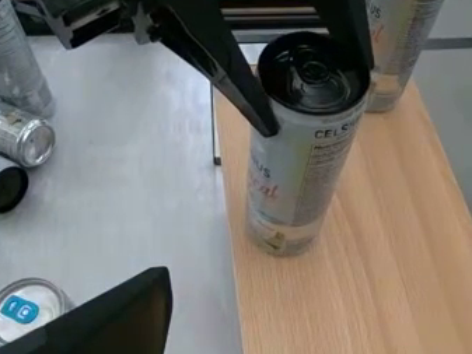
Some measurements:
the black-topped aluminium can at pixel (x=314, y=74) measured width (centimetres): 5
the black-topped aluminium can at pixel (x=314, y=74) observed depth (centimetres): 22
